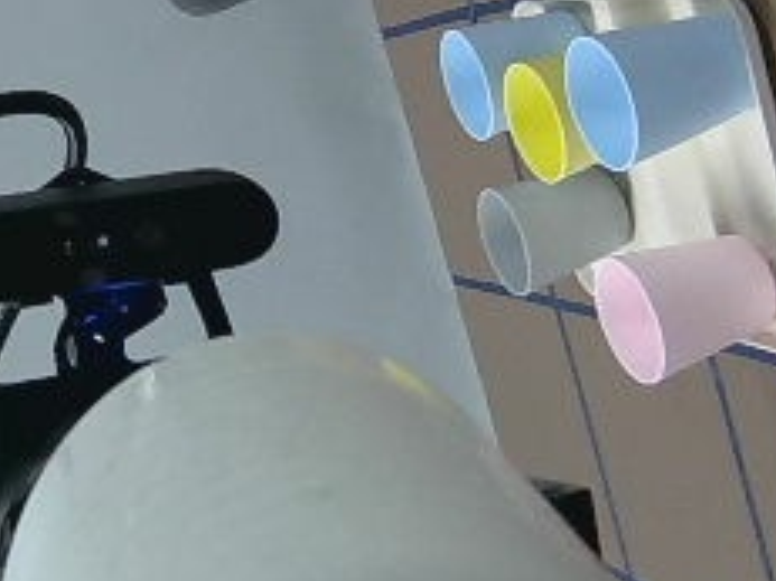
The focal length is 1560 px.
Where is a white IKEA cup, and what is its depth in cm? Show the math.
Position in the image: (545, 233)
Edges: (485, 246), (630, 214)
Apparent size = sqrt((630 - 485)**2 + (246 - 214)**2) = 148 px
True size ~ 9.9 cm
Distance = focal length * true size / apparent size = 1560 * 9.9 / 148 = 104.4 cm
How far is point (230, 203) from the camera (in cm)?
38.3
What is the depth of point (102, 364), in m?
0.359
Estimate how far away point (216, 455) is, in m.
0.154
